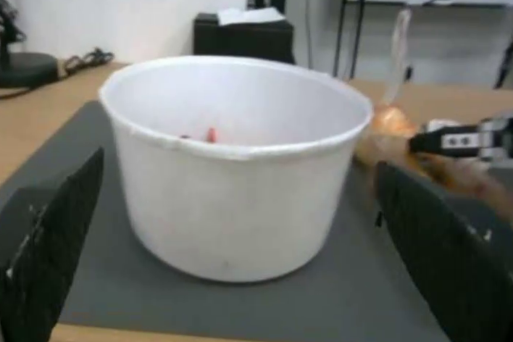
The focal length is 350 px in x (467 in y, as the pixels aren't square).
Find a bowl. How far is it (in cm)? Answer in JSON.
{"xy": [236, 171], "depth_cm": 21.7}
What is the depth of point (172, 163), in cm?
22.4
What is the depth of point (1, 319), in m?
0.075
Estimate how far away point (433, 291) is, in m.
0.095
